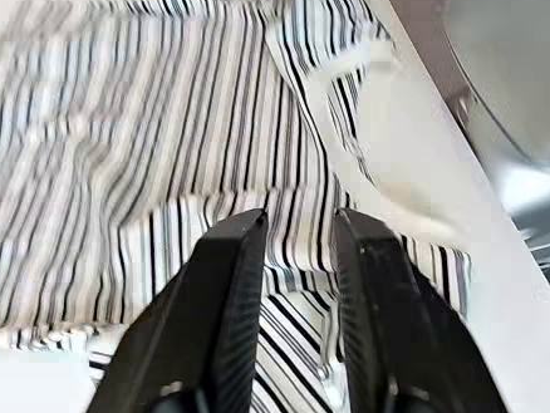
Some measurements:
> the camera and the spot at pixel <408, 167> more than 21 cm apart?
yes
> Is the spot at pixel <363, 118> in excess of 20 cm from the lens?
yes
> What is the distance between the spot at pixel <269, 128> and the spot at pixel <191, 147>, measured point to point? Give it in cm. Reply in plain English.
Taking depth into account, the spot at pixel <269, 128> and the spot at pixel <191, 147> are 6.2 cm apart.
